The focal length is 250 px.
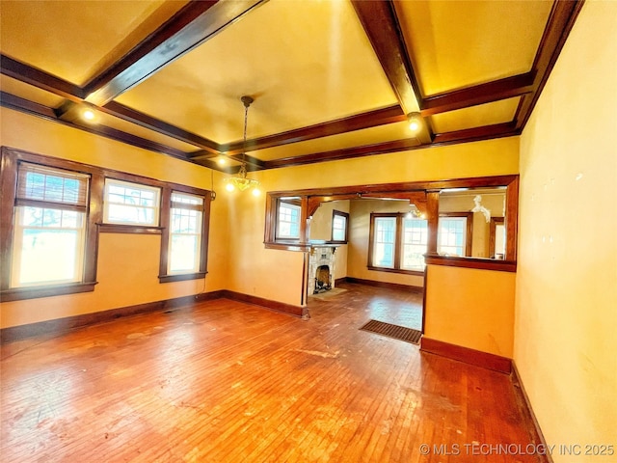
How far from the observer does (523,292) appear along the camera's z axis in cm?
254

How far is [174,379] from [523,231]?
3823mm

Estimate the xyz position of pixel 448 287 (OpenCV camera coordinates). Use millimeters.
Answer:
(1814, 729, 3291)

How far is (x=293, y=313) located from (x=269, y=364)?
5.77 feet

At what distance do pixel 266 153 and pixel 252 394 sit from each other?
3683 mm

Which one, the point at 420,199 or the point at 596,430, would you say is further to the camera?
the point at 420,199

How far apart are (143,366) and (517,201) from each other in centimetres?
448

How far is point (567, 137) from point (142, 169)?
5.13m

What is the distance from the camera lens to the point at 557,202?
1.69 m

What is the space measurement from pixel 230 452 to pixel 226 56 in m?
2.97

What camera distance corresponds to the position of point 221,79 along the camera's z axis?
246 centimetres

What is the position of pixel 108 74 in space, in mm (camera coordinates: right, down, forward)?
(-1879, -1471, 2391)

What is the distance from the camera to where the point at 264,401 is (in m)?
2.21

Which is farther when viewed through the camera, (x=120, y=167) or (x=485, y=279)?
(x=120, y=167)

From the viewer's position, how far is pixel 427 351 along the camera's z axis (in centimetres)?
335

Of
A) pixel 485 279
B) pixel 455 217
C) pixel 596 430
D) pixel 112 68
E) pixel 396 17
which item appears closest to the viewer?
pixel 596 430

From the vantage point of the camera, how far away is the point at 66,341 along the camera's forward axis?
313 cm

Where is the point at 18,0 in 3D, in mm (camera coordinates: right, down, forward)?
(-1922, -1532, 1688)

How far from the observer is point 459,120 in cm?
300

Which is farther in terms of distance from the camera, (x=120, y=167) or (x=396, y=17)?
(x=120, y=167)

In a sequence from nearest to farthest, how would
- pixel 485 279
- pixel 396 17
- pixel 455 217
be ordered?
pixel 396 17, pixel 485 279, pixel 455 217

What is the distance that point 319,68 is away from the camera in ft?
7.36

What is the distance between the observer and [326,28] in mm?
1795
